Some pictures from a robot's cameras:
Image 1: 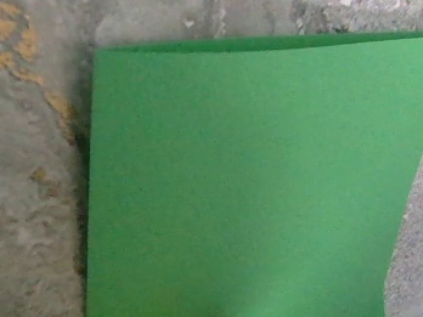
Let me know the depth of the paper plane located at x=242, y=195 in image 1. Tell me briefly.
I'd estimate 8.2 centimetres.
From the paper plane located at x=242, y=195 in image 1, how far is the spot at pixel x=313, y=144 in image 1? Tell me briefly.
Roughly 1.9 centimetres.
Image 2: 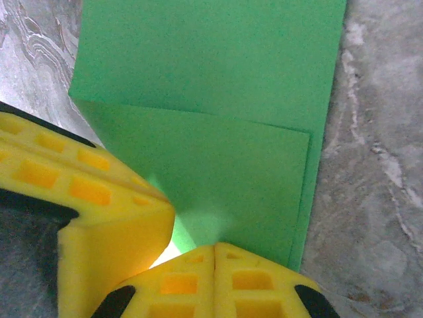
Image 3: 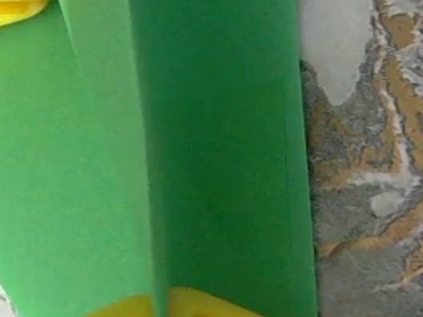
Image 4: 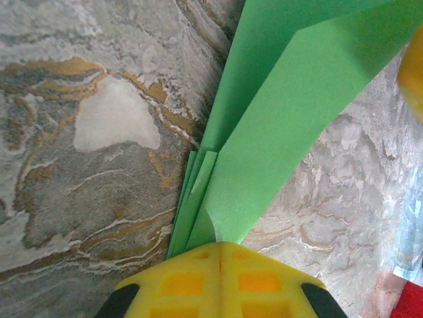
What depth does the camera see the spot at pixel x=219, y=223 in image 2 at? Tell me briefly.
9.0 centimetres.
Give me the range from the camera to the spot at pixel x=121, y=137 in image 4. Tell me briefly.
6.5 centimetres.
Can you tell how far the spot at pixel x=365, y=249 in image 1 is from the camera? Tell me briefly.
I'd say 12.2 centimetres.
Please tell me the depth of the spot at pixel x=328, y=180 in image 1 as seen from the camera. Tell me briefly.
Approximately 9.9 centimetres.
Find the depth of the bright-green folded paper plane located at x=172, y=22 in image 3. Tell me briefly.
Close to 11.3 centimetres.
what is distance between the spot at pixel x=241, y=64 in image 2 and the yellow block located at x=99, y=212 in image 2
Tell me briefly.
roughly 5.5 centimetres
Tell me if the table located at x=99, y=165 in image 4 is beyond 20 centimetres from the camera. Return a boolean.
false
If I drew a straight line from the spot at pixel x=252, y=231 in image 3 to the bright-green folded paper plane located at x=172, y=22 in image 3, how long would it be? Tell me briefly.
Around 4.1 centimetres.
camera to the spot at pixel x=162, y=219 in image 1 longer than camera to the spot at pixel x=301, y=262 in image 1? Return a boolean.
false
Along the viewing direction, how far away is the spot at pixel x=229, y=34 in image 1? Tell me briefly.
Around 7.0 centimetres.
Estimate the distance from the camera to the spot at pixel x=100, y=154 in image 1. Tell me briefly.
Its depth is about 6.1 centimetres.
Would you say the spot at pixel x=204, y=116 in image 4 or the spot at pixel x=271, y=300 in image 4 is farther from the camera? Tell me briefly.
Looks like the spot at pixel x=204, y=116 in image 4.
